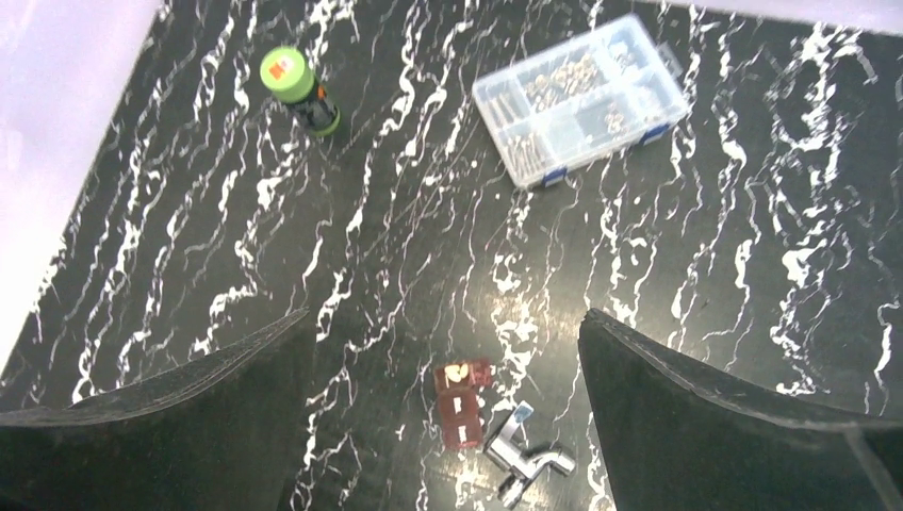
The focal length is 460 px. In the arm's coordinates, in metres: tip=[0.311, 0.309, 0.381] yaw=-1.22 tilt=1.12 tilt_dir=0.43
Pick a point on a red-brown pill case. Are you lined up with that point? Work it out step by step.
Red-brown pill case: at (461, 407)
Going straight down, the gripper lands at: (497, 357)
Error right in the image: about -0.037 m
Error up in the image: about -0.051 m
Image right, in the arm's axes = (cos(yaw), sin(yaw)) = (cos(-1.22), sin(-1.22)) = (0.344, -0.939)
Image up, in the arm's axes = (-sin(yaw), cos(yaw)) = (0.939, 0.344)
Move = error right * image right + error up * image up = -0.037 * (0.344, -0.939) + (-0.051) * (0.939, 0.344) = (-0.061, 0.017) m
New position = tip + move = (0.311, 0.309) + (-0.061, 0.017) = (0.250, 0.326) m
Length of the move = sqrt((-0.061)^2 + 0.017^2) = 0.063 m
Lined up (within 0.02 m)? 0.063 >= 0.02, so no
